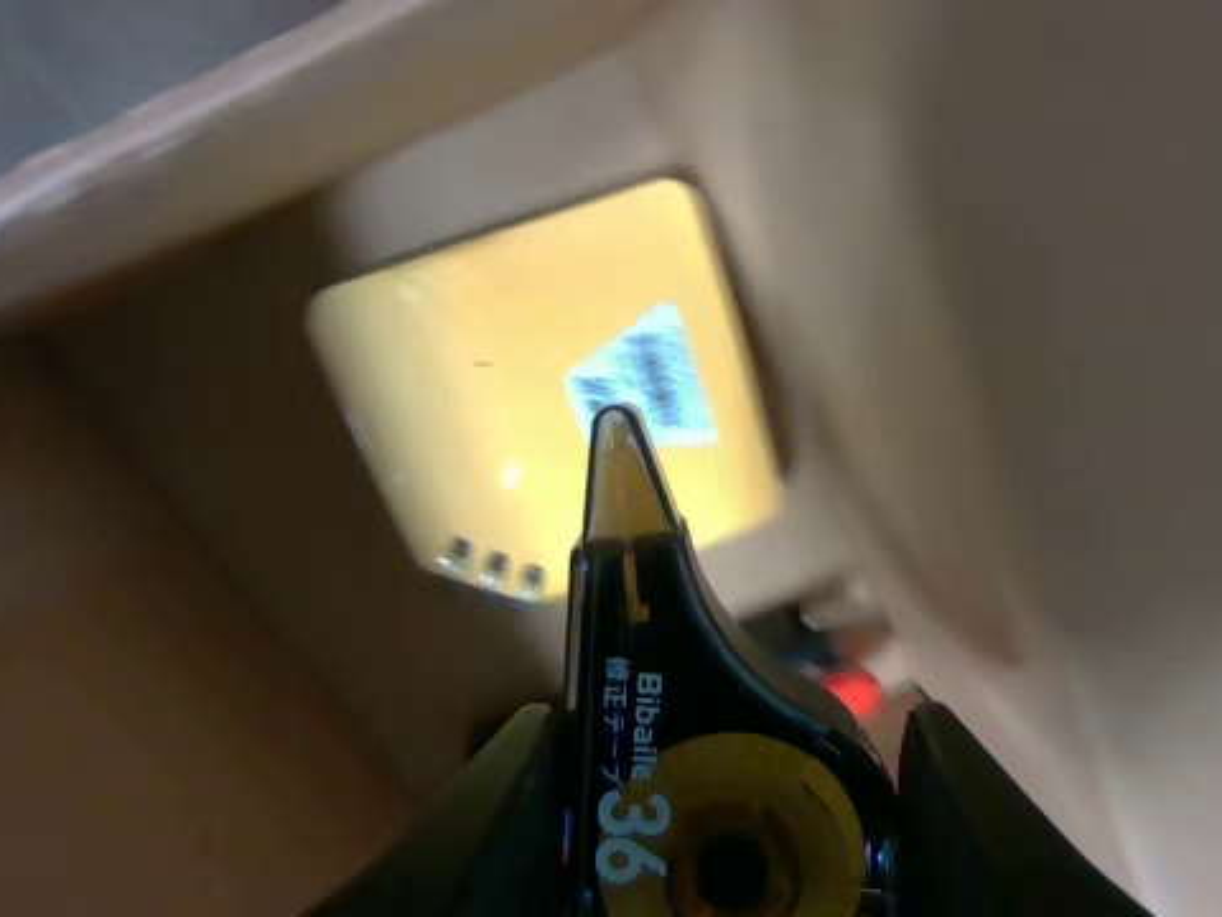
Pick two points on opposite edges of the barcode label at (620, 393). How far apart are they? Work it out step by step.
Real size ≈ 2.7 cm
Endpoints: (573, 409), (696, 370)
Size in pixels = √((696 - 573)² + (409 - 370)²) = 129 px
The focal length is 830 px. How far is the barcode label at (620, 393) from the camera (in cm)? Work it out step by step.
Distance = focal length × real size / size in pixels = 830 × 2.7 / 129 = 17.4 cm
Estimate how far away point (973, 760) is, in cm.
7.8
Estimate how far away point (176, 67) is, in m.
0.151
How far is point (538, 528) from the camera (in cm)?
17.9
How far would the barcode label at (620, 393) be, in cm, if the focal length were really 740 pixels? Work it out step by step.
Distance = focal length × real size / size in pixels = 740 × 2.7 / 129 = 15.5 cm
